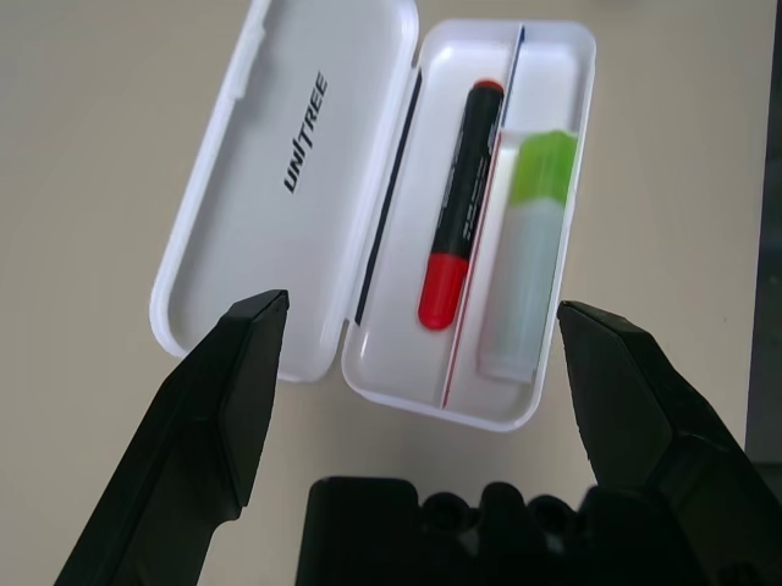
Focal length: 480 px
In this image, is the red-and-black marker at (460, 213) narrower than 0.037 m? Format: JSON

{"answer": true}

